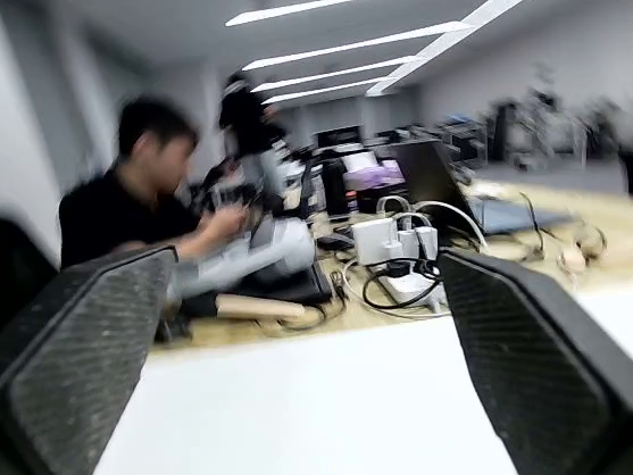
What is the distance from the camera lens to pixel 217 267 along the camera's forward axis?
596 millimetres

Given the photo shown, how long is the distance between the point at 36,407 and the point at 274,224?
0.59 meters

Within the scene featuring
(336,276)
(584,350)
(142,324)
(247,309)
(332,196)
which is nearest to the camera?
(584,350)

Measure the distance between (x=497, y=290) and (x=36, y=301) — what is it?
8.6 cm

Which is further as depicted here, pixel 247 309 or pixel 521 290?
pixel 247 309

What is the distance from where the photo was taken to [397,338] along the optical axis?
1.440 feet

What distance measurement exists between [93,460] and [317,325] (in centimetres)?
46.2

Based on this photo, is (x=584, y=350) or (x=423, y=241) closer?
(x=584, y=350)

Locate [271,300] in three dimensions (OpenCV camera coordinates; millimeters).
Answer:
(-75, 103, 560)

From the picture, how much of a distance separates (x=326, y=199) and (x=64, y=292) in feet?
3.69

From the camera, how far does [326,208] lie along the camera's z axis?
3.895 ft

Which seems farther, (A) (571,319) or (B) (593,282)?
(B) (593,282)

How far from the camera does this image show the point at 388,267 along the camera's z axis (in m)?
0.59

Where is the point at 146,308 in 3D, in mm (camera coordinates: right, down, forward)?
(-39, 16, 78)

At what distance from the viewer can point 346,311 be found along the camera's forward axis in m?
0.54

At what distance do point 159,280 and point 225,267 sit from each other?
20.27 inches

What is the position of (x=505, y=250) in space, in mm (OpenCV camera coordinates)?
(383, 27, 711)

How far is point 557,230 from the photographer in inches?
30.53

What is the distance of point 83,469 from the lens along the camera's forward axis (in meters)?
0.06

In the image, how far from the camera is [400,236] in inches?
23.80

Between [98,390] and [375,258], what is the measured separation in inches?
22.58

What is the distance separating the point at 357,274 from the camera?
0.67 meters

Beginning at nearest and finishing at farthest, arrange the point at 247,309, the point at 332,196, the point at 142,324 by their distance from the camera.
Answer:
the point at 142,324
the point at 247,309
the point at 332,196
